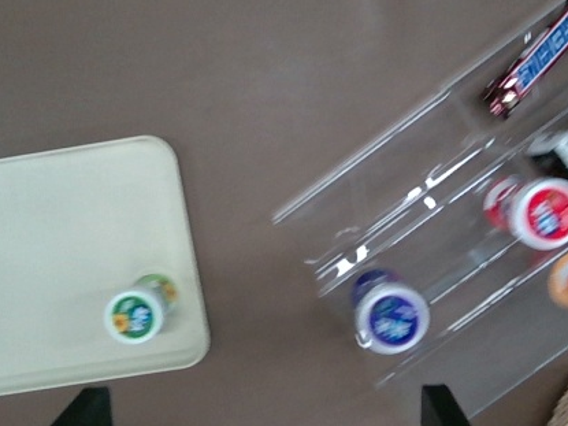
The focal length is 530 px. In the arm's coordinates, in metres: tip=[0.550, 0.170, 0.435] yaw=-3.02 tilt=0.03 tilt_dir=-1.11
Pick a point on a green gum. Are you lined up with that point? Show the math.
Green gum: at (138, 310)
Spot straight below the gripper: (302, 218)
Error right in the picture ≈ -0.161 m
Error up in the picture ≈ -0.078 m
Picture right, in the arm's axes = (cos(yaw), sin(yaw)) = (cos(-3.02), sin(-3.02)) = (-0.993, -0.121)
Picture up, in the arm's axes = (-sin(yaw), cos(yaw)) = (0.121, -0.993)
Move = error right · picture right + error up · picture up = -0.161 · (-0.993, -0.121) + (-0.078) · (0.121, -0.993) = (0.150, 0.097) m
Goal = tip + move = (0.550, 0.170) + (0.150, 0.097) = (0.700, 0.267) m
Length of the move = √(0.150² + 0.097²) = 0.179 m
Lined up (within 0.02 m)? 0.179 ≥ 0.02, so no
